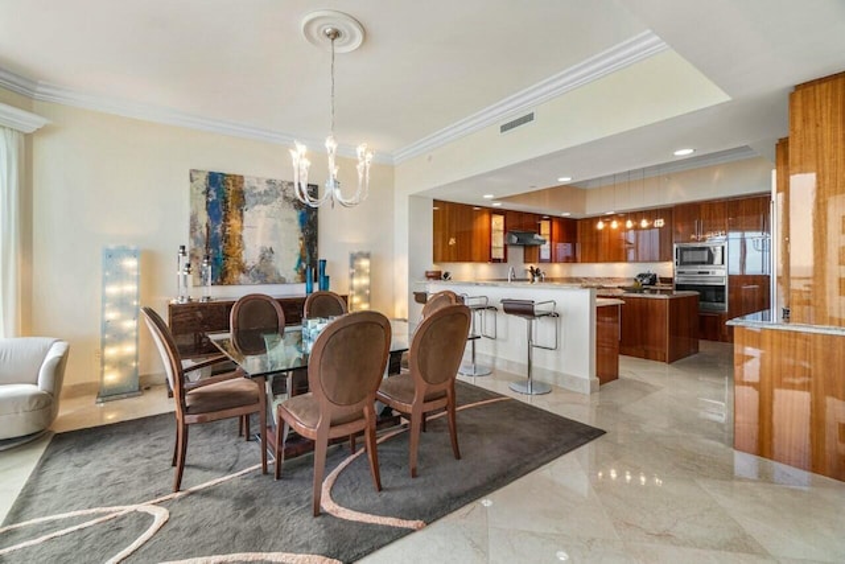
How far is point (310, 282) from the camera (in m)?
4.97
